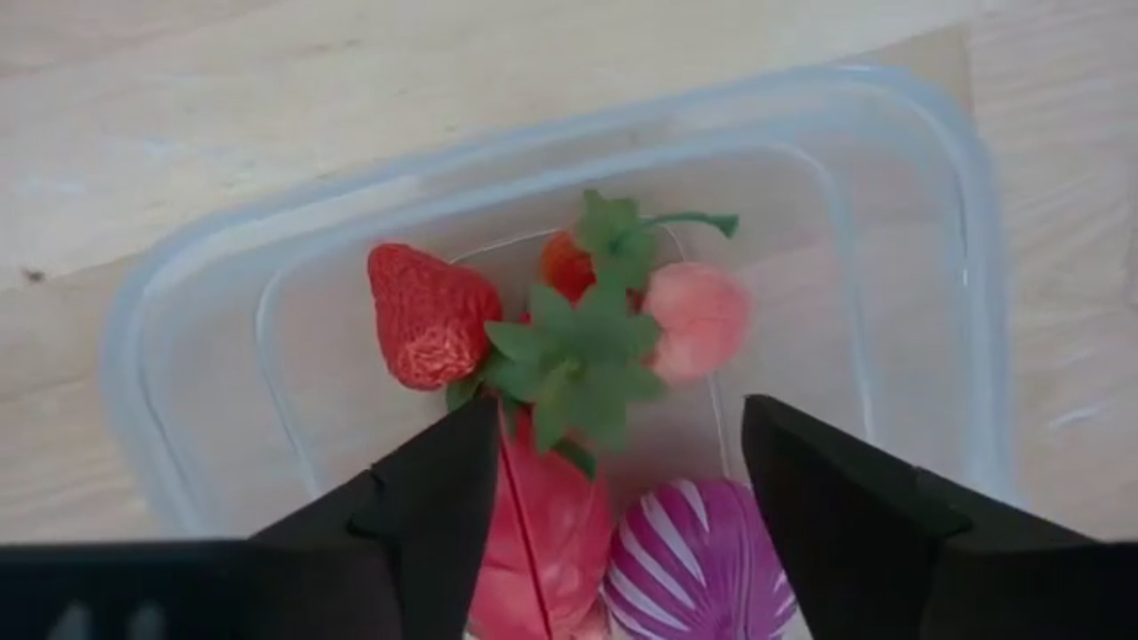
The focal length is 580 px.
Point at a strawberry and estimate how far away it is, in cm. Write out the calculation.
Pixel: (427, 315)
Opposite edges: (430, 255), (449, 381)
Size in the image = sqrt((449 - 430)^2 + (381 - 255)^2) = 127 px
Physical size: about 3.0 cm
Distance from the camera = focal length * physical size / size in the image = 580 * 3.0 / 127 = 13.7 cm
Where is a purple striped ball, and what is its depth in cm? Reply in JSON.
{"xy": [692, 568], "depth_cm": 14.3}
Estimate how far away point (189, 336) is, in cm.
15.9
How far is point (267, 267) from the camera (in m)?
0.156
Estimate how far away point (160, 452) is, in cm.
16.8
